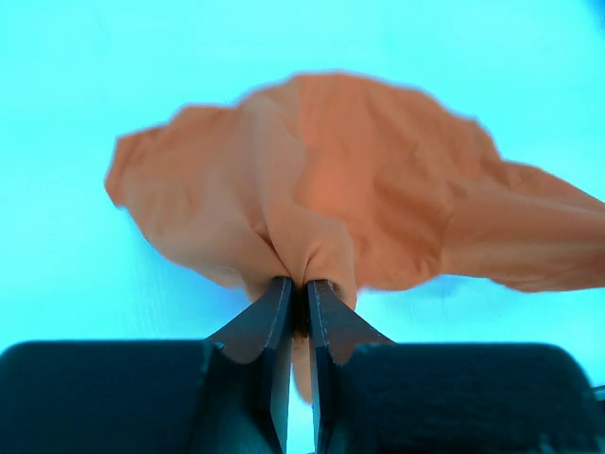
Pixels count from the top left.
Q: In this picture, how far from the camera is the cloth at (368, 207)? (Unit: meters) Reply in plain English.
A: 0.370 m.
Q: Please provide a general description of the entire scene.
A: A crumpled orange-brown piece of fabric lies spread over a bright cyan surface. A dark two-fingered gripper at the bottom of the view pinches part of the fabric between its tips. The fabric extends to the right edge of the photo.
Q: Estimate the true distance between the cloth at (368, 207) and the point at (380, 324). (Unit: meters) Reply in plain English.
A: I'd say 0.125 m.
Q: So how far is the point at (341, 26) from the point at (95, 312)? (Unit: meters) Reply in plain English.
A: Somewhere around 0.423 m.
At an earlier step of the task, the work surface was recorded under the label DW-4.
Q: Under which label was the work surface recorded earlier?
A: The work surface was recorded under the label DW-4.
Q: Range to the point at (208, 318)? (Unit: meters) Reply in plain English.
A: Maybe 0.368 m.
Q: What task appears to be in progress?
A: Manipulating a piece of fabric
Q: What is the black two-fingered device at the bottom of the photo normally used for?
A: It is normally used for grasping and holding objects.
